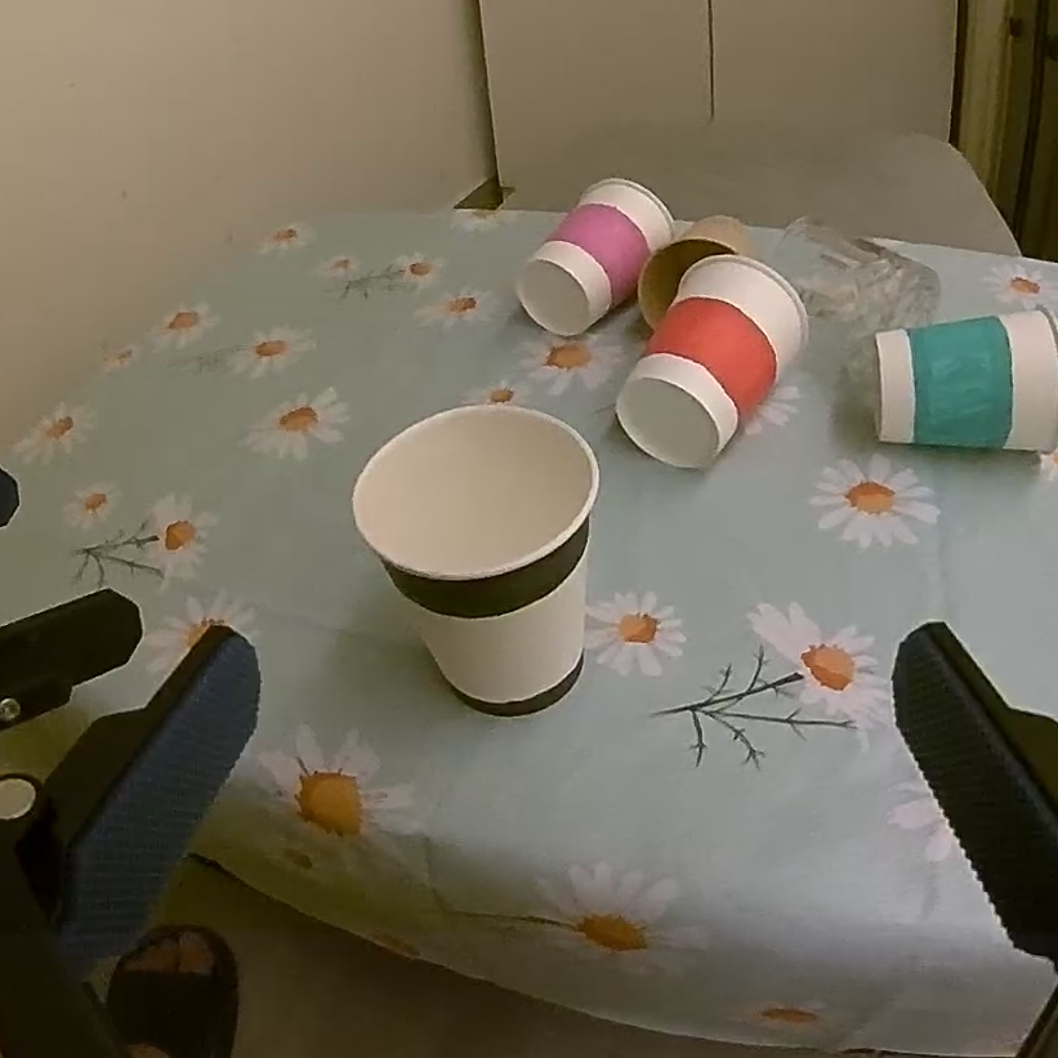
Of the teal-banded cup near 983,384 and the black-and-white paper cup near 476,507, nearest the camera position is the black-and-white paper cup.
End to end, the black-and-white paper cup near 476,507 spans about 100mm.
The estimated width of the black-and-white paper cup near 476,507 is 64mm.
